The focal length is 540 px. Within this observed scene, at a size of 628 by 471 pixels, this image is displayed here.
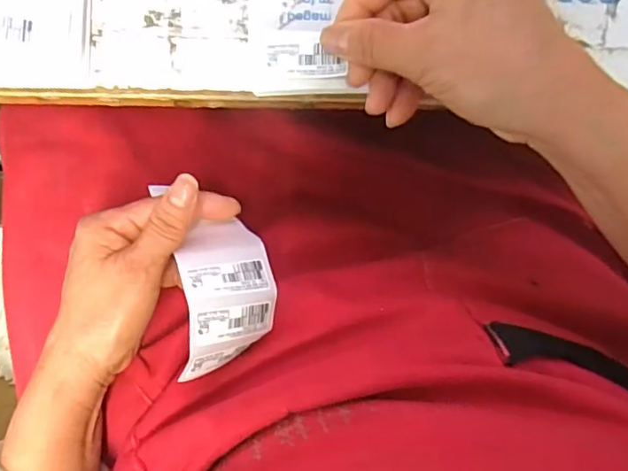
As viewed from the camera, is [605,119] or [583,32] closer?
[605,119]

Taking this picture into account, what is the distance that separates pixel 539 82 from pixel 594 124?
28 millimetres

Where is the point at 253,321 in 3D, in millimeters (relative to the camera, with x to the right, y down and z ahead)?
(-33, 47, 294)

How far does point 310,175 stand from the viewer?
430 millimetres

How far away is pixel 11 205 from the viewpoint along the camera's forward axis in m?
0.36

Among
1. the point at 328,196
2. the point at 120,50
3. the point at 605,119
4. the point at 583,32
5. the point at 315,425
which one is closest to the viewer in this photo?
the point at 605,119

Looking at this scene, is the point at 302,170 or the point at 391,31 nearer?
the point at 391,31

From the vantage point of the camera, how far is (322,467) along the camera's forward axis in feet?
0.78

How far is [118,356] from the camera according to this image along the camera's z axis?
27.8 centimetres

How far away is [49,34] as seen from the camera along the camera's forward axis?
27.2cm

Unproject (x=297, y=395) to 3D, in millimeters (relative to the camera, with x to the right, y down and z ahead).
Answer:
(-8, 77, 260)

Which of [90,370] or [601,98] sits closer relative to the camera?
[601,98]

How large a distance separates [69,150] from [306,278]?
7.22 inches

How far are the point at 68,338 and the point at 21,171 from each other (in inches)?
6.08

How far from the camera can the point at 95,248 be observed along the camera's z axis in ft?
0.92

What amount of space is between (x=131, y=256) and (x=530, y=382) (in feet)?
0.68

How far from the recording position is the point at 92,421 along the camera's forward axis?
0.959ft

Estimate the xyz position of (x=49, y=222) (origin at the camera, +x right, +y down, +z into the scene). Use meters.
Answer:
(-0.186, -0.009, 0.364)

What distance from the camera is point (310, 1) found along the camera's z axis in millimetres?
311

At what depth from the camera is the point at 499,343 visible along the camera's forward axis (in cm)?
27.7

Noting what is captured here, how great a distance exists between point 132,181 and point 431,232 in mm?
217

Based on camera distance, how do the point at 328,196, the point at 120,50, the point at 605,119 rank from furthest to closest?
the point at 328,196
the point at 120,50
the point at 605,119

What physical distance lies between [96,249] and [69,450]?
0.350ft
